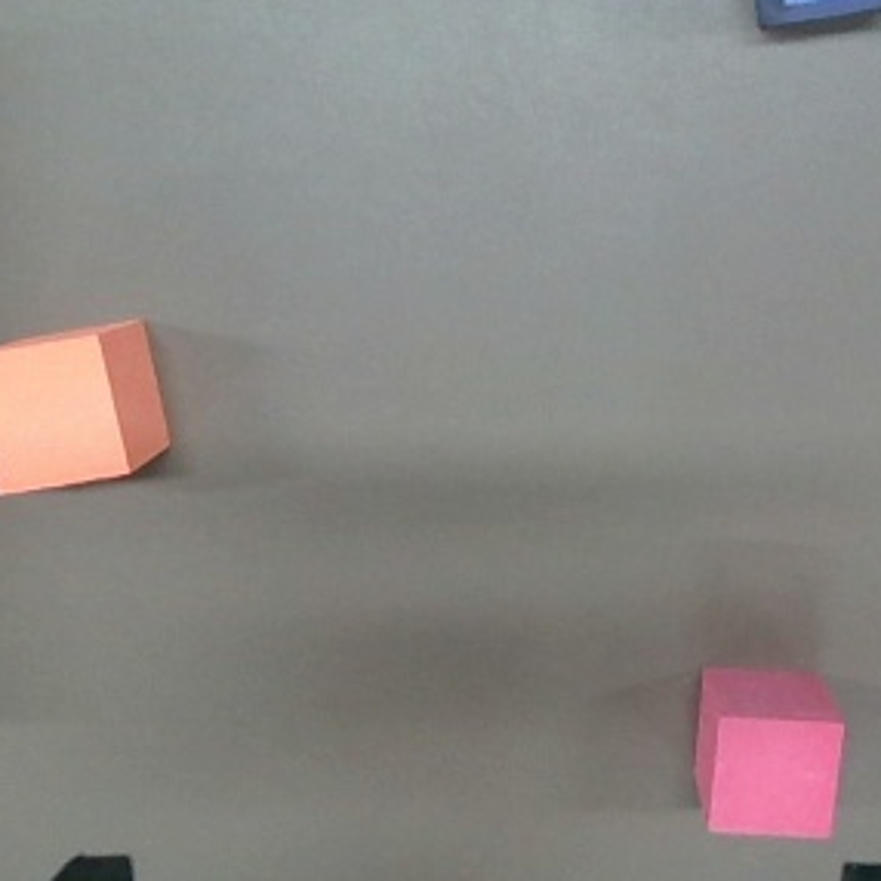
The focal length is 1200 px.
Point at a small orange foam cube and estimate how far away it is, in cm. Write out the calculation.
Pixel: (66, 408)
Opposite edges: (54, 332), (84, 483)
Apparent size = √((84 - 54)² + (483 - 332)²) = 154 px
True size ≈ 6.5 cm
Distance from the camera = focal length × true size / apparent size = 1200 × 6.5 / 154 = 50.6 cm
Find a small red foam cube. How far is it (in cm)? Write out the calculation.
Pixel: (768, 753)
Opposite edges: (765, 837), (774, 668)
Apparent size = √((774 - 765)² + (837 - 668)²) = 169 px
True size ≈ 8.2 cm
Distance from the camera = focal length × true size / apparent size = 1200 × 8.2 / 169 = 58.2 cm
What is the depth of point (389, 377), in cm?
56.9
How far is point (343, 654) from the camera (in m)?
0.596
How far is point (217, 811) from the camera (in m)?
0.612
